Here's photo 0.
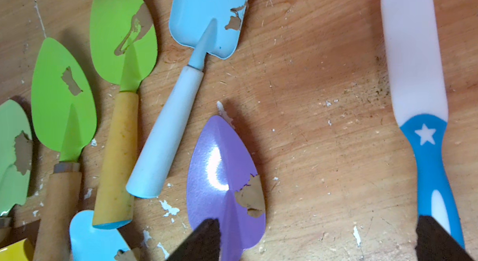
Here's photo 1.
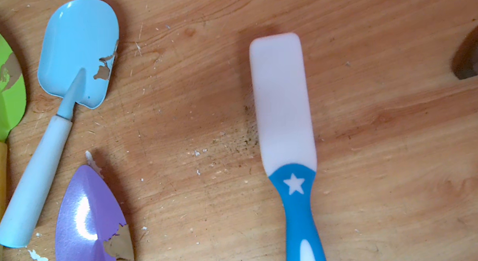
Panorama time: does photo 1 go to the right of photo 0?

yes

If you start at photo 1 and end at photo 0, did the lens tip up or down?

down

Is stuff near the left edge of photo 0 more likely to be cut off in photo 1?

yes

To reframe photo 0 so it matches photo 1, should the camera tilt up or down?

up

